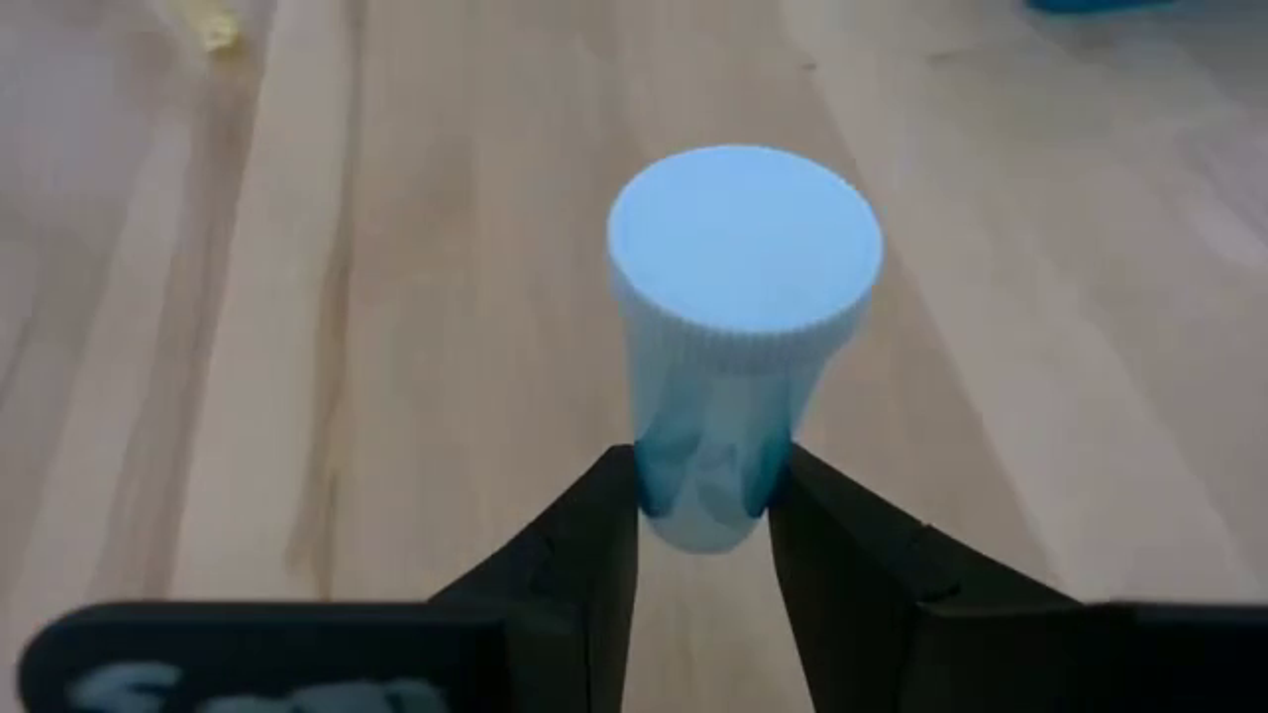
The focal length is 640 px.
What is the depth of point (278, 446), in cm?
19.6
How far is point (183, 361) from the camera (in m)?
0.216
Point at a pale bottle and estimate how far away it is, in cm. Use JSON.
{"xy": [738, 319], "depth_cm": 5.6}
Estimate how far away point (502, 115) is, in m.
0.263
